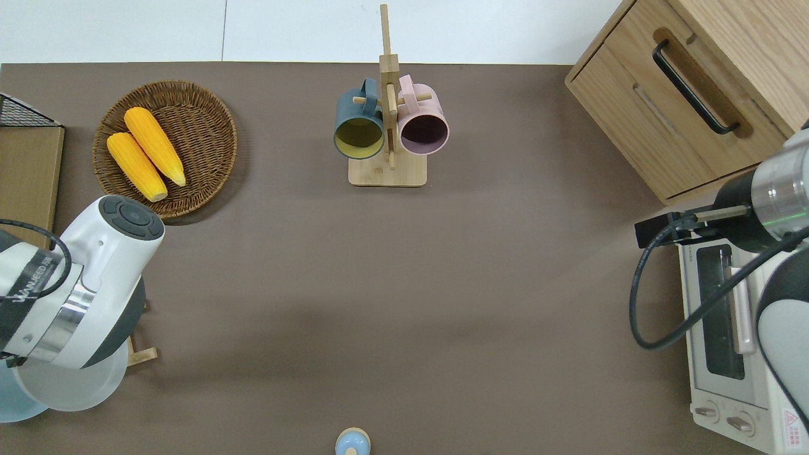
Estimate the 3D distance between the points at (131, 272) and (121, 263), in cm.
1.4
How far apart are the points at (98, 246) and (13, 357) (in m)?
0.303
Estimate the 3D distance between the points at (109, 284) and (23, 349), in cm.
8.4
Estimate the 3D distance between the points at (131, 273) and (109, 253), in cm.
2.9
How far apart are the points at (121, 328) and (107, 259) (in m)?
0.070
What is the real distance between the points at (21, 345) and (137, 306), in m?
0.095
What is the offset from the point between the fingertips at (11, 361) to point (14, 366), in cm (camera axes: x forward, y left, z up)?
-0.6, -0.9, -0.6
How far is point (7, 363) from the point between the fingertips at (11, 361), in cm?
1.5
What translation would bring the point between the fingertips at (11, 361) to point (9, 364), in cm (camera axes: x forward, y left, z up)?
-1.3, -0.9, 0.0
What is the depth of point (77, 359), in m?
0.415
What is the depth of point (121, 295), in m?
0.440
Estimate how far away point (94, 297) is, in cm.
42.0
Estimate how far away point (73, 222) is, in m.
0.461
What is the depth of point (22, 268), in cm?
38.8
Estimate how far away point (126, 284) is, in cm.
44.9
